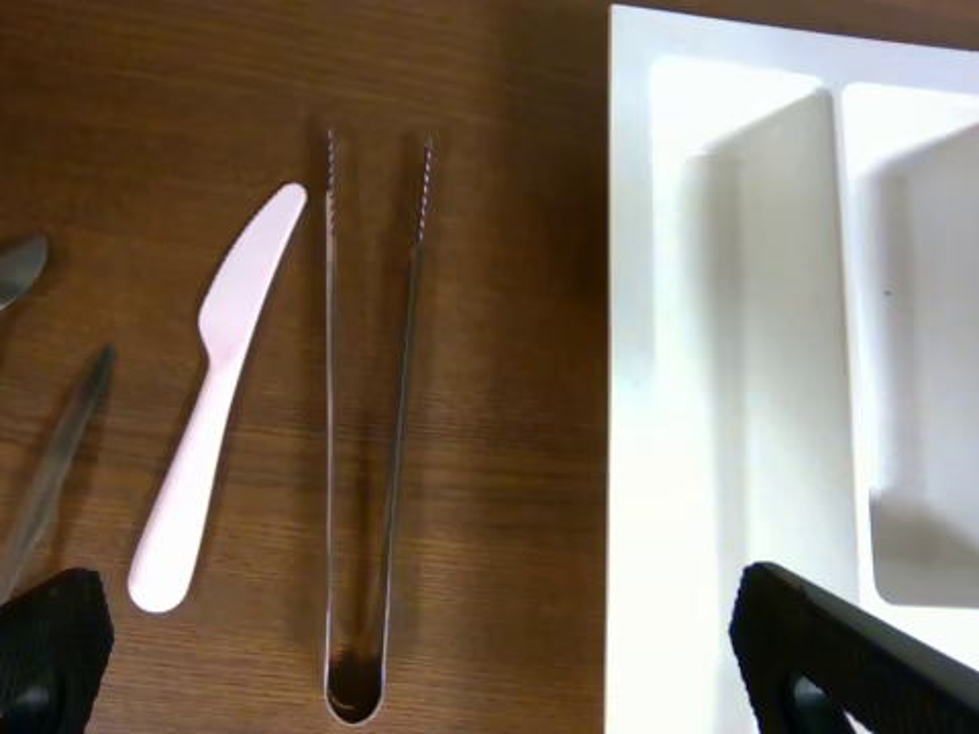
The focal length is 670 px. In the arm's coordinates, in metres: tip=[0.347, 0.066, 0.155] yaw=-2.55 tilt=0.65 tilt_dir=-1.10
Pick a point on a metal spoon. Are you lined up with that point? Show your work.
Metal spoon: at (1, 284)
Where the gripper would land if it went straight down: (382, 535)
Gap right in the image ≈ -0.150 m
Gap up in the image ≈ 0.094 m
Image right, in the arm's axes = (cos(yaw), sin(yaw)) = (cos(-2.55), sin(-2.55)) = (-0.830, -0.558)
Image up, in the arm's axes = (-sin(yaw), cos(yaw)) = (0.558, -0.830)
Move = gap right * image right + gap up * image up = -0.150 * (-0.830, -0.558) + 0.094 * (0.558, -0.830) = (0.177, 0.006) m
New position = tip + move = (0.347, 0.066) + (0.177, 0.006) = (0.524, 0.072) m
Length of the move = sqrt(0.177^2 + 0.006^2) = 0.177 m
Lined up (within 0.02 m)? 0.177 >= 0.02, so no
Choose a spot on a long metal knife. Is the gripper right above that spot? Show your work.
Long metal knife: at (37, 510)
Where the gripper would land if it went straight down: (382, 535)
Gap right in the image ≈ -0.127 m
Gap up in the image ≈ 0.008 m
Image right, in the arm's axes = (cos(yaw), sin(yaw)) = (cos(-2.55), sin(-2.55)) = (-0.830, -0.558)
Image up, in the arm's axes = (-sin(yaw), cos(yaw)) = (0.558, -0.830)
Move = gap right * image right + gap up * image up = -0.127 * (-0.830, -0.558) + 0.008 * (0.558, -0.830) = (0.110, 0.064) m
New position = tip + move = (0.347, 0.066) + (0.110, 0.064) = (0.457, 0.130) m
Length of the move = sqrt(0.110^2 + 0.064^2) = 0.127 m
Lined up (within 0.02 m)? 0.127 >= 0.02, so no
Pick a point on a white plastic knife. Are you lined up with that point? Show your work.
White plastic knife: at (241, 286)
Where the gripper would land if it went straight down: (382, 535)
Gap right in the image ≈ -0.058 m
Gap up in the image ≈ 0.096 m
Image right, in the arm's axes = (cos(yaw), sin(yaw)) = (cos(-2.55), sin(-2.55)) = (-0.830, -0.558)
Image up, in the arm's axes = (-sin(yaw), cos(yaw)) = (0.558, -0.830)
Move = gap right * image right + gap up * image up = -0.058 * (-0.830, -0.558) + 0.096 * (0.558, -0.830) = (0.102, -0.047) m
New position = tip + move = (0.347, 0.066) + (0.102, -0.047) = (0.449, 0.019) m
Length of the move = sqrt(0.102^2 + (-0.047)^2) = 0.112 m
Lined up (within 0.02 m)? 0.112 >= 0.02, so no
